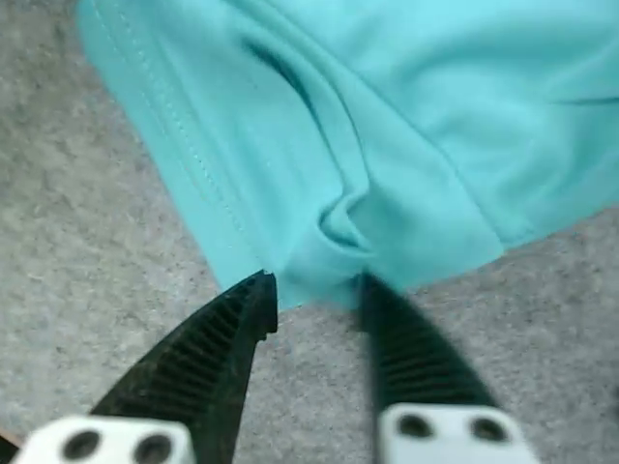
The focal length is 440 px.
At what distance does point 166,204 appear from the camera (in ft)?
0.47

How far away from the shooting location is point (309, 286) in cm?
14.6

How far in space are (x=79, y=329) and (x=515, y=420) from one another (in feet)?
0.57

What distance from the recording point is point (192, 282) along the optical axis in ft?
0.51

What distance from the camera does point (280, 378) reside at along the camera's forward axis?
0.559 feet

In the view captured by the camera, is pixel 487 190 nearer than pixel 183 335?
No

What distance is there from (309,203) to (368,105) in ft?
0.11

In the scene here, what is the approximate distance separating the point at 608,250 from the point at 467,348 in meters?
0.06

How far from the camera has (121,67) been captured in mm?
126

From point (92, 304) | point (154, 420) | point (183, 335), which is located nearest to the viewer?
point (154, 420)

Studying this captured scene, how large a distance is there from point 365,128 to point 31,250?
0.12 metres

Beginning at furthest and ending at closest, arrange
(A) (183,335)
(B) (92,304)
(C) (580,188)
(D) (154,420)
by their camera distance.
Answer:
(B) (92,304) → (C) (580,188) → (A) (183,335) → (D) (154,420)

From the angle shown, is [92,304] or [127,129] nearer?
[127,129]

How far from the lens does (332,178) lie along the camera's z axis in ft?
0.44

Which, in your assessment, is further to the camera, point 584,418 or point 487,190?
point 584,418

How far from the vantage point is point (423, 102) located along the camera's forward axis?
12.5 cm

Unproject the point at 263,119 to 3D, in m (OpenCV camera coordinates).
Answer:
(-0.012, -0.032, 0.128)

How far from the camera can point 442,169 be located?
5.11 inches

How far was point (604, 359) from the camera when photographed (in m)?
0.17

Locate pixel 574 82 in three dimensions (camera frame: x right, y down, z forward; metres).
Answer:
(0.075, -0.040, 0.122)

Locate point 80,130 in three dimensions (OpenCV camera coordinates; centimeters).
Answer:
(-6.7, -2.9, 13.3)

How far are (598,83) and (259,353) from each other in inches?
5.44

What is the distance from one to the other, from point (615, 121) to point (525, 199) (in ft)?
0.10
